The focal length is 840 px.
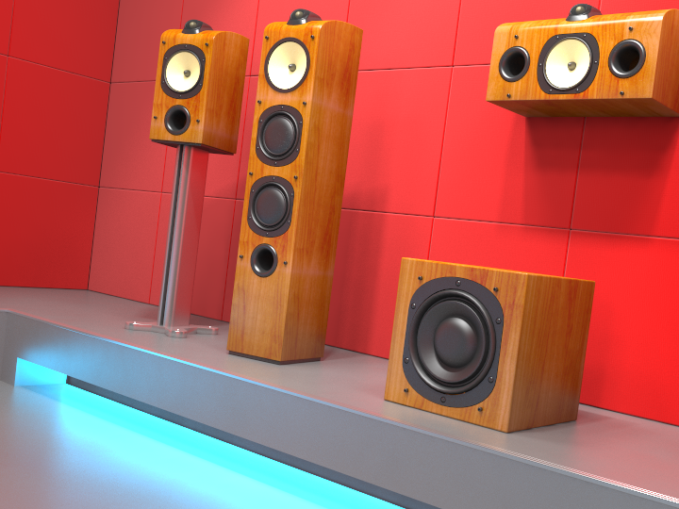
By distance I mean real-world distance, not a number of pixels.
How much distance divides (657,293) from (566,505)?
2.98ft

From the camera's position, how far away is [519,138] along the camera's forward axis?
257 cm

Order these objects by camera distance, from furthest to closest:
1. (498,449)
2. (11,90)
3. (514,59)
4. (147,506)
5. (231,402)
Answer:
(11,90)
(514,59)
(231,402)
(147,506)
(498,449)

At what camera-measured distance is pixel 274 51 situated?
2516mm

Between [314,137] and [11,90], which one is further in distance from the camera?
[11,90]

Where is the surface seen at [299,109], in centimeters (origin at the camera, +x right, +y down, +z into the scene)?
(-11, -42, 246)

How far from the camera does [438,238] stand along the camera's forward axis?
2.75 metres

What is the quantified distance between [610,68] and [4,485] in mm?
1767

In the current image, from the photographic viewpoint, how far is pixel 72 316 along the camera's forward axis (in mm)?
3036

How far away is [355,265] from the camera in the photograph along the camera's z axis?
2983 millimetres

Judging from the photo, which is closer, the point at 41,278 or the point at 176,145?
the point at 176,145

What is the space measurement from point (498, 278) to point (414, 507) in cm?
61

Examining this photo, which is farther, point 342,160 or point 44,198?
point 44,198

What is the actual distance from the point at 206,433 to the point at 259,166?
823 millimetres

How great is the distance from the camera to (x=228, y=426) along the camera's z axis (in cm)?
219

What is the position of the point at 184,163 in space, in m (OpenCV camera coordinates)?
(-0.52, -0.30, 2.86)

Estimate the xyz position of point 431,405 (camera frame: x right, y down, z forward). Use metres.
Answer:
(0.22, 0.36, 1.98)

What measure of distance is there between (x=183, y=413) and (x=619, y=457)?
1179 millimetres

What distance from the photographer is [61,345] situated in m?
2.75

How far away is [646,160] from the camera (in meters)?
2.29

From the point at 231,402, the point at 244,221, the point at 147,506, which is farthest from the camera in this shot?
the point at 244,221

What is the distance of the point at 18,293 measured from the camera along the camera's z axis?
3.59 meters

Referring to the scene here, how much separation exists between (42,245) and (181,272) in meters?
1.33
